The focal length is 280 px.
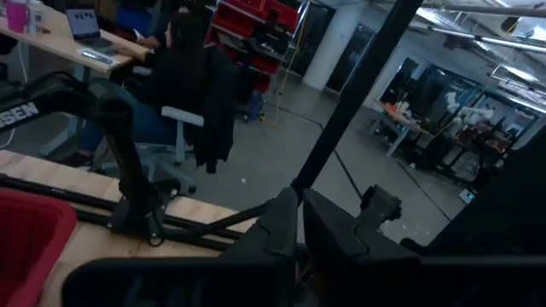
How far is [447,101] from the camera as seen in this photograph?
5.712m

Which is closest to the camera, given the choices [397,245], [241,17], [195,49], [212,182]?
[397,245]

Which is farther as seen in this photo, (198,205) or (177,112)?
(177,112)

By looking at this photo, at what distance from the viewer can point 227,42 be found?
374.8cm

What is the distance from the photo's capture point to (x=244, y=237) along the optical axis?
6.7 centimetres

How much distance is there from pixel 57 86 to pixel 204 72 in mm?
1407

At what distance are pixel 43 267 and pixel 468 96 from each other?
22.568 ft

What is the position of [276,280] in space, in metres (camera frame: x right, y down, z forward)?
(0.000, 0.016, 0.036)

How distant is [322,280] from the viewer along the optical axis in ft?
0.267

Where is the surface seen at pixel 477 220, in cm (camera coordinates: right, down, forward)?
(140.0, 44.5, 189.1)

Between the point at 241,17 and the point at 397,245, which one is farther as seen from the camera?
the point at 241,17

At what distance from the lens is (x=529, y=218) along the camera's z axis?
1.604 meters

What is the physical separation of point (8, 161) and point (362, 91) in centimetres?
93.7

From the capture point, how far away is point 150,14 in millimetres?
4149

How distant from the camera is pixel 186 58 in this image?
1.628 metres

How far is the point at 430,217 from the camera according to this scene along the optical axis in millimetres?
4195

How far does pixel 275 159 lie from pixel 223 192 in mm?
1152

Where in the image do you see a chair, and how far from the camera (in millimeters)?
[181,116], 1676 millimeters
